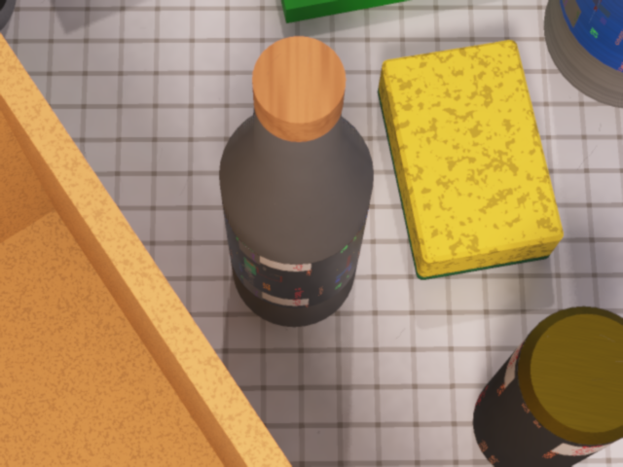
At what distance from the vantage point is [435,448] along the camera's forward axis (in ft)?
2.04

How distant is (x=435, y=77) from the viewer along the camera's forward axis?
2.091ft

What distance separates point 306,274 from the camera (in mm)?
544

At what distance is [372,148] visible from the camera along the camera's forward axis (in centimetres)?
66.5

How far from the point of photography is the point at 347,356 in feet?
2.08

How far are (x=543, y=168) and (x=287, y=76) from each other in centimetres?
23.2

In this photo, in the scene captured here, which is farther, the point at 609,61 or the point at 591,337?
the point at 609,61

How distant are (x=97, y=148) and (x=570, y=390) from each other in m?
0.28

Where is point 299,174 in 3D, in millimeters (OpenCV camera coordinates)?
(-4, -21, 466)

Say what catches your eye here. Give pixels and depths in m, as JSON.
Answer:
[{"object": "can", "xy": [556, 393], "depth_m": 0.496}, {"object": "bottle", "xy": [296, 188], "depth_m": 0.476}]

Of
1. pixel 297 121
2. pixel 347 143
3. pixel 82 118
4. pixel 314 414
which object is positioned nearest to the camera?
pixel 297 121

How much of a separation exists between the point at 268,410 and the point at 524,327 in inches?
5.09

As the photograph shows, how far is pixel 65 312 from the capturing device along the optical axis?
635mm

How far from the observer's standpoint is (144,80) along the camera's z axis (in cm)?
67.3

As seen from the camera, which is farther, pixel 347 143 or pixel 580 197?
pixel 580 197

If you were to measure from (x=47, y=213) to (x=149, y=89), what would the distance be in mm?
82

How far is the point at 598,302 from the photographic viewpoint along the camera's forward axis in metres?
0.64

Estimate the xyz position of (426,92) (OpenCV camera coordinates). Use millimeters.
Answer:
(55, -67, 635)
